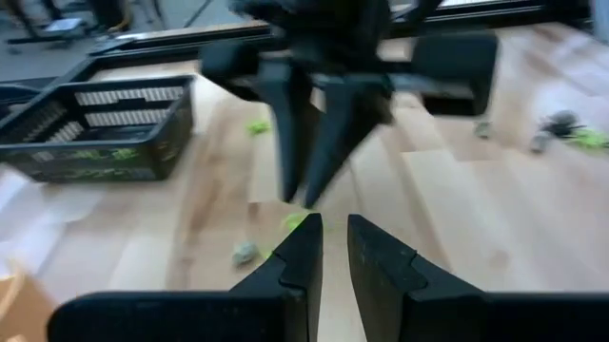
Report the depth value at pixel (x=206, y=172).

28 centimetres.

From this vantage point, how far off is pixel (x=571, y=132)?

27 centimetres.

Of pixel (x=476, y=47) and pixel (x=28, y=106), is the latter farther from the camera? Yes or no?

Yes.

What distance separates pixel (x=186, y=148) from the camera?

31 centimetres.

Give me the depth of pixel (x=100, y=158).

25 centimetres.

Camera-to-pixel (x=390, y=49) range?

44 centimetres.

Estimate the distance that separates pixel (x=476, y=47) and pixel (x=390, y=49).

34 centimetres.

